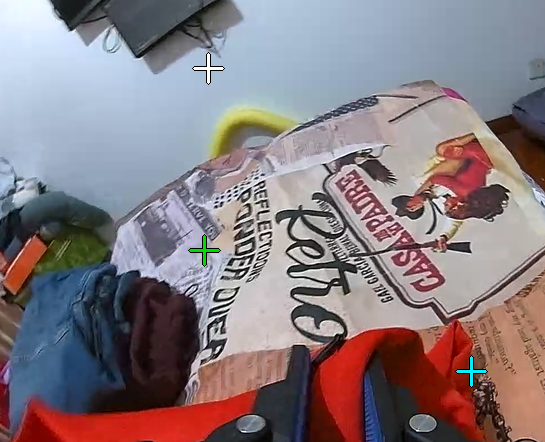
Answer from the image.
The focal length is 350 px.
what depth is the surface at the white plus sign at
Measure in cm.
124.6
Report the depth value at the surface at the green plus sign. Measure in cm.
60.5
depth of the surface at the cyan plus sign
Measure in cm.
22.7
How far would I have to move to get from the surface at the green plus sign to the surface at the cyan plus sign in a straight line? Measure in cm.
47.5
